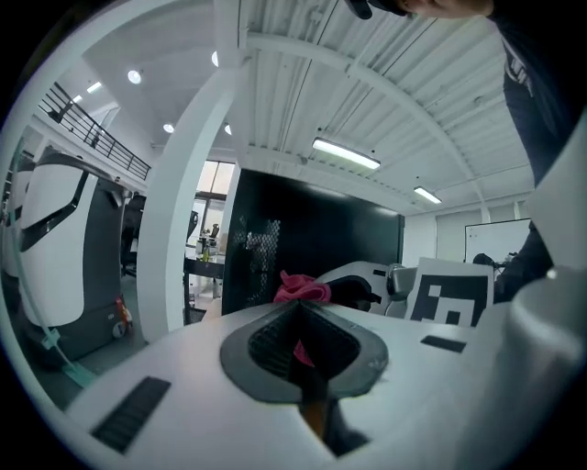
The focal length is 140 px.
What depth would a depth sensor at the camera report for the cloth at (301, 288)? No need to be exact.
15 centimetres
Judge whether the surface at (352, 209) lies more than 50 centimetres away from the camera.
nope
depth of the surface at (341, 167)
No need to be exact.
290 centimetres
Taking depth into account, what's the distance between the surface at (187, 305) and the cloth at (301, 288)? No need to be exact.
163 centimetres
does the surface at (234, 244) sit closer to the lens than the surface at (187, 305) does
yep
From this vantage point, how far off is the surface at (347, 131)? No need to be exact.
186 centimetres
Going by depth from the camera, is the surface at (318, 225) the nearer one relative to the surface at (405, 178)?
yep
